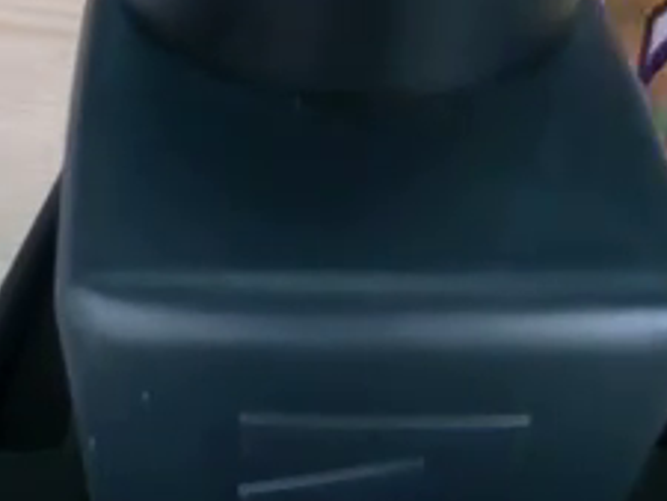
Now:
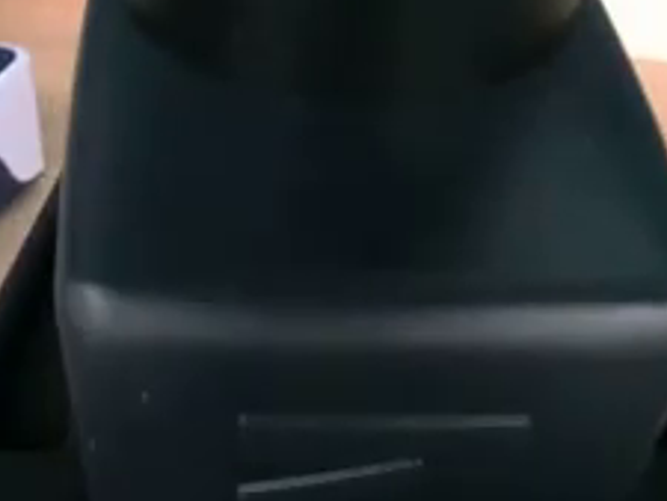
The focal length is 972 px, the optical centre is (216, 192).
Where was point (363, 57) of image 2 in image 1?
on the gripper
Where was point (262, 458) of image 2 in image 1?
on the gripper
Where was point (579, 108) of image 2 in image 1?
on the gripper
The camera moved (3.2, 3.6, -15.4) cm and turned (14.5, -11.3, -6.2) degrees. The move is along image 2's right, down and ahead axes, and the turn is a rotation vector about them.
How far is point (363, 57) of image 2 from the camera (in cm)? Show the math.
Same point in image 1: it moves with the camera, so can't triangulate
Depth by eye: about 6.0 cm
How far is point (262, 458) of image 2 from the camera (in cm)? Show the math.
Same point in image 1: it moves with the camera, so can't triangulate
Depth by eye: about 6.0 cm
